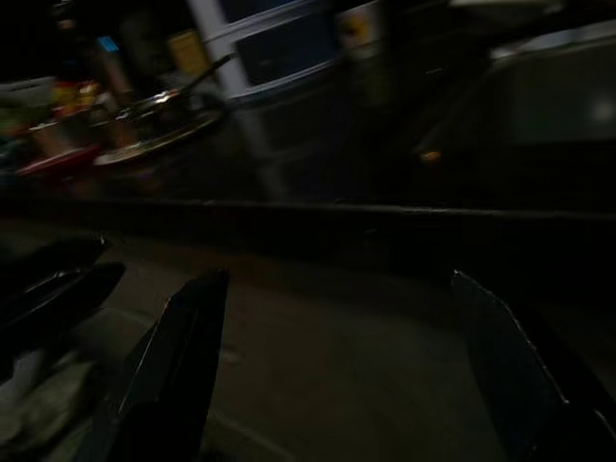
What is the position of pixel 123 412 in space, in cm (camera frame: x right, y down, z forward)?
(-3.1, 3.1, 6.4)

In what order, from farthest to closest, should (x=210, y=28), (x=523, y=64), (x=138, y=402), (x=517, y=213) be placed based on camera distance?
(x=210, y=28), (x=523, y=64), (x=517, y=213), (x=138, y=402)

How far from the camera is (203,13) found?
2.088 ft

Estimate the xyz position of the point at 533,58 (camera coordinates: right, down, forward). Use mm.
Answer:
(274, -201, 478)

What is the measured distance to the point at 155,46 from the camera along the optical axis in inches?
34.40

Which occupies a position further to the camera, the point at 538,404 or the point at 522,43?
the point at 522,43

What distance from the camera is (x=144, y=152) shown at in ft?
1.637

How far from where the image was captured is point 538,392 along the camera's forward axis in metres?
0.071

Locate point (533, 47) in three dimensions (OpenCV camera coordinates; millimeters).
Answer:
(278, -216, 484)

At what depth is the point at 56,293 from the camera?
0.606 ft

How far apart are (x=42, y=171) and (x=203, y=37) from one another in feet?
1.139

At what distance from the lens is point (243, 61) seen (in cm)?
68.0

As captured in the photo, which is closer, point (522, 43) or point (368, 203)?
point (368, 203)

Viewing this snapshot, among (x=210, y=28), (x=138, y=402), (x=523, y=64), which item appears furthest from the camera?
(x=210, y=28)

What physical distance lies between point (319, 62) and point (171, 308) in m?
0.690

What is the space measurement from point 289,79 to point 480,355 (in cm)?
66.6

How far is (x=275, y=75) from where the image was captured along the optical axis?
2.269 feet

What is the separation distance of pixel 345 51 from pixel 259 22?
0.166 metres

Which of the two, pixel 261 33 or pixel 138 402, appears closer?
pixel 138 402

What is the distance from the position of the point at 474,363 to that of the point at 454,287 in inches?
0.87

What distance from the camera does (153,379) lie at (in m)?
0.067

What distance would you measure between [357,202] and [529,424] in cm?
12.7

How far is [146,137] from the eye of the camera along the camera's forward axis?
0.560m
